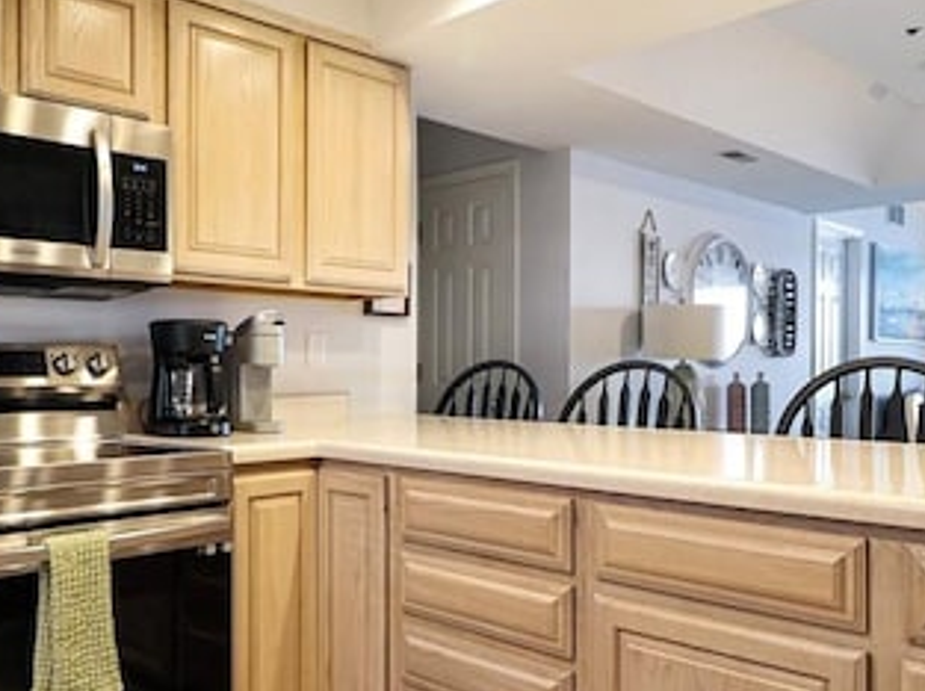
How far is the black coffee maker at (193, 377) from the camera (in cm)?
242.6
